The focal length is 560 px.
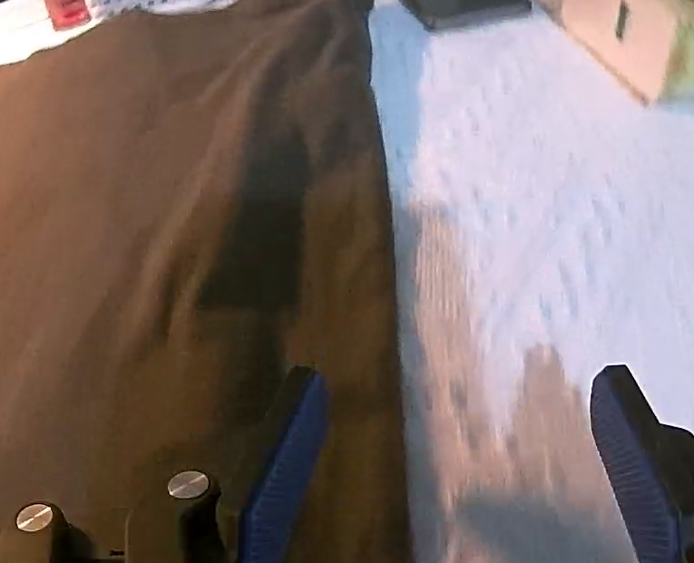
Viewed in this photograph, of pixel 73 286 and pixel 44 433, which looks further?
pixel 73 286

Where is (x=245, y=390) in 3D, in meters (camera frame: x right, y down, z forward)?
(-0.028, 0.030, 0.150)

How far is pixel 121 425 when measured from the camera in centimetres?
14.8

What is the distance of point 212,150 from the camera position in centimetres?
21.6

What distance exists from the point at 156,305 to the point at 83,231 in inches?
2.30

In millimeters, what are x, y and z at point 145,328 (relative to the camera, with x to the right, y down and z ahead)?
(-63, 15, 167)

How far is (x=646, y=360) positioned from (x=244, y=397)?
11.3 centimetres

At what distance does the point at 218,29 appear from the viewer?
291mm

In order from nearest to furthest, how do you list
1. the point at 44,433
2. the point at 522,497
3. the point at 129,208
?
the point at 522,497 < the point at 44,433 < the point at 129,208

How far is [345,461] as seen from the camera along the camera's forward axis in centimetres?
13.9

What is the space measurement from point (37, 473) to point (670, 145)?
0.842 feet

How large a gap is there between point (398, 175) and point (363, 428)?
0.335ft

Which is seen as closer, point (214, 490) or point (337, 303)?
point (214, 490)

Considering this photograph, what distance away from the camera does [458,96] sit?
0.233 meters

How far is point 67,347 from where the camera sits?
170 mm

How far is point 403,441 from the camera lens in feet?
0.466

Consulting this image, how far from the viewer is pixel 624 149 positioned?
198 millimetres

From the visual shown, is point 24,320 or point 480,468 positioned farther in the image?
point 24,320

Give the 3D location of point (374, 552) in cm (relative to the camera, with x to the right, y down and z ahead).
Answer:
(0.4, 6.5, 12.3)

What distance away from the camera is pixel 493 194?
0.192 meters

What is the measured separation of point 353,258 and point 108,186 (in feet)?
0.376

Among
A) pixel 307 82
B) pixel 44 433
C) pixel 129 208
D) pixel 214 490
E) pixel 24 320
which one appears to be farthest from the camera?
pixel 307 82

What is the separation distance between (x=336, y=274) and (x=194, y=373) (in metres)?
0.053
